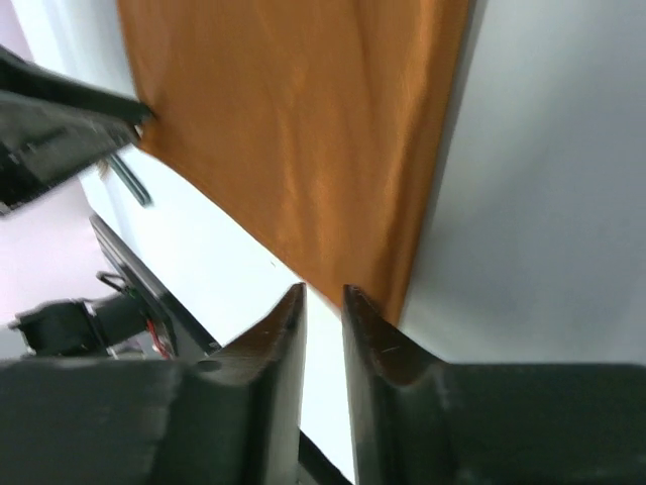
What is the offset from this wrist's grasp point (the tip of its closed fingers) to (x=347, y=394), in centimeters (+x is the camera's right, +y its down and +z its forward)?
(1.1, 5.5, 4.1)

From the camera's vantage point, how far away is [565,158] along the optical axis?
0.266 ft

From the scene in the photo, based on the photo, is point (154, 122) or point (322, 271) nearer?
point (322, 271)

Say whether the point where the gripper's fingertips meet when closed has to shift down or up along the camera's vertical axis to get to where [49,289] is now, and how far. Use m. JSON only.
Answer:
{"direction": "down", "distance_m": 0.068}

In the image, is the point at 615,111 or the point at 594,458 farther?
the point at 615,111

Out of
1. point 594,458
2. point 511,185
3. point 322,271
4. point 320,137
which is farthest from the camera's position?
point 322,271

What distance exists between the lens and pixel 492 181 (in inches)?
3.77

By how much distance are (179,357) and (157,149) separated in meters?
0.330

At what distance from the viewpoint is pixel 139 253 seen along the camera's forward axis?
19.61 inches

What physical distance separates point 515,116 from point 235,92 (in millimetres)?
124

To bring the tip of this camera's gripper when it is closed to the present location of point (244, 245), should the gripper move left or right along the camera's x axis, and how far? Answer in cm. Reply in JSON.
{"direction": "left", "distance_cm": 4.7}

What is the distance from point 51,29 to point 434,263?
0.520m

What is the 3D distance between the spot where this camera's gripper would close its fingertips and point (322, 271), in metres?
0.017

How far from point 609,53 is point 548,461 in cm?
7.3

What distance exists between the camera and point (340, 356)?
188 mm

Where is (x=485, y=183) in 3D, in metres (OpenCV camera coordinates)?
(0.039, -0.015, 0.097)

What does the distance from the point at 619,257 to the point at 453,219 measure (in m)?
0.039

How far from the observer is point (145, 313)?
21.12 inches

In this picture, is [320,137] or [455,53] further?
[320,137]

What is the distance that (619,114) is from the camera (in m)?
0.072

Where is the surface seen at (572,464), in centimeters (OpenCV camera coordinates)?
(1.8, 1.6, 2.9)

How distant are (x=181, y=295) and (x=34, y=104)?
240 mm

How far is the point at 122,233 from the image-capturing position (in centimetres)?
54.9

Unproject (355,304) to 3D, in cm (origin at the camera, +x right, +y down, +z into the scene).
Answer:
(0.8, 1.8, 11.9)

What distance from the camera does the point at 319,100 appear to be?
13.0 cm

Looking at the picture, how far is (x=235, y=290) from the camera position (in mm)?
272

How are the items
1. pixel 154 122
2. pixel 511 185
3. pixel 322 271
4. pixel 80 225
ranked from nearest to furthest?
pixel 511 185, pixel 322 271, pixel 154 122, pixel 80 225
